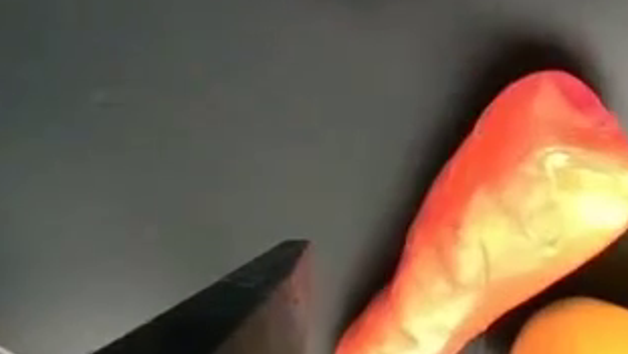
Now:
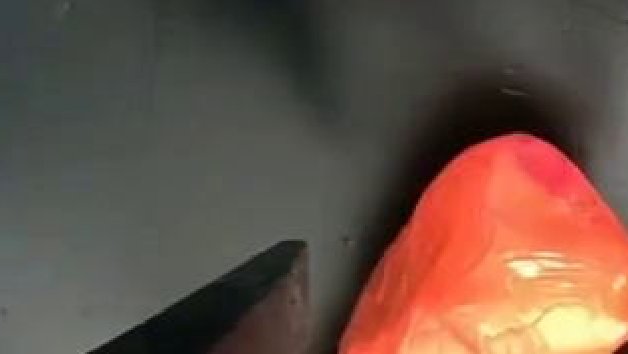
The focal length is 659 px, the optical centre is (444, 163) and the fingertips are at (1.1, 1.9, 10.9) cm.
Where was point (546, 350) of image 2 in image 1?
[573, 227]
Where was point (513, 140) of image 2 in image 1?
[550, 75]
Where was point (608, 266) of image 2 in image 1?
[623, 160]
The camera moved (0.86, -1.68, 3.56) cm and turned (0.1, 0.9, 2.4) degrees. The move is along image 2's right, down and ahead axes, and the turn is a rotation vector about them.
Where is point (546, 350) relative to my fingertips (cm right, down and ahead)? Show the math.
Match in image 1: (573, 227)
Lens distortion: small
With the camera's turn undone = (573, 227) rotated by (-0.1, -0.9, -2.4) degrees = (565, 223)
Disparity in y = 223 − 350 = -127 px
Pixels from centre = 223 − 163 = 60 px
Depth = (focal length × move down − pixels from centre × move ahead) ÷ disparity = (659 × (-1.68) − 60 × 3.56) ÷ (-127) = (-1107.12 − 213.6) ÷ (-127) = -1320.72 ÷ (-127) = 10.4 cm
Right of the camera = (x − centre x) × depth ÷ focal length = (546 − 444) × 10.4 ÷ 659 = 1.6 cm
Down from the camera = (y − centre y) × depth ÷ focal length = (350 − 163) × 10.4 ÷ 659 = 3.0 cm
Offset = (right, down, depth) − fingertips = (1.6, 3.0, 10.4) − (1.1, 1.9, 10.9) = (0.5, 1.1, -0.5) cm
Would the fingertips close on that exact spot? yes
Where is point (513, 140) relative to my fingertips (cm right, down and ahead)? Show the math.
Match in image 1: (550, 75)
Lens distortion: small
With the camera's turn undone = (550, 75) rotated by (-0.1, -0.9, -2.4) degrees = (536, 72)
Disparity in y = 72 − 140 = -68 px
Pixels from centre = 72 − 163 = -91 px
Depth = (focal length × move down − pixels from centre × move ahead) ÷ disparity = (659 × (-1.68) − (-91) × 3.56) ÷ (-68) = (-1107.12 − (-323.96)) ÷ (-68) = -783.16 ÷ (-68) = 11.5 cm
Right of the camera = (x − centre x) × depth ÷ focal length = (513 − 444) × 11.5 ÷ 659 = 1.2 cm
Down from the camera = (y − centre y) × depth ÷ focal length = (140 − 163) × 11.5 ÷ 659 = -0.4 cm
Offset = (right, down, depth) − fingertips = (1.2, -0.4, 11.5) − (1.1, 1.9, 10.9) = (0.1, -2.3, 0.6) cm
Would the fingertips close on that exact spot? no
